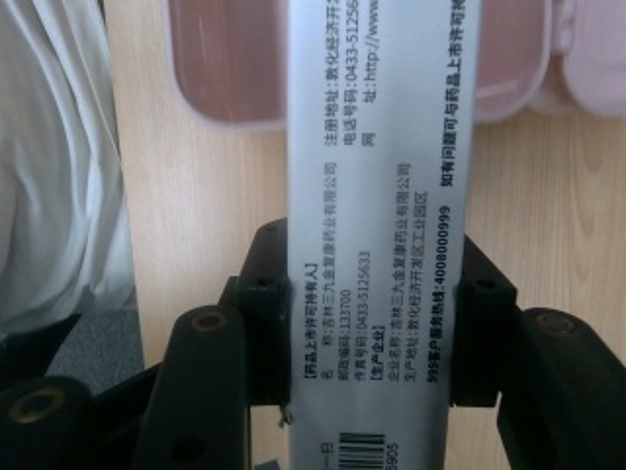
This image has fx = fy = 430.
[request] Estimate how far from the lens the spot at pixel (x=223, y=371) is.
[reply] 2.4 inches
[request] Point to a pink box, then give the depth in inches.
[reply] (x=223, y=59), 10.4 inches
